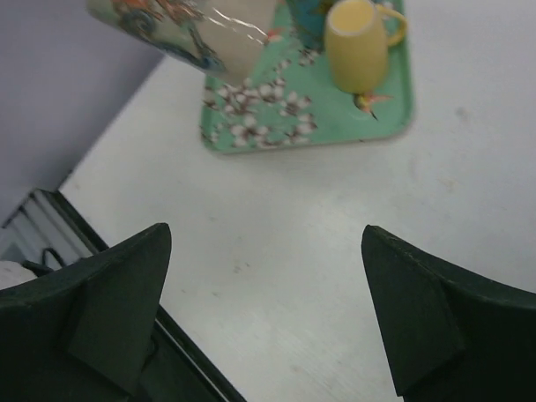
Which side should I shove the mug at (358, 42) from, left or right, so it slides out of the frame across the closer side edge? Left.
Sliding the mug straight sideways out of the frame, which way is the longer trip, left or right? Left.
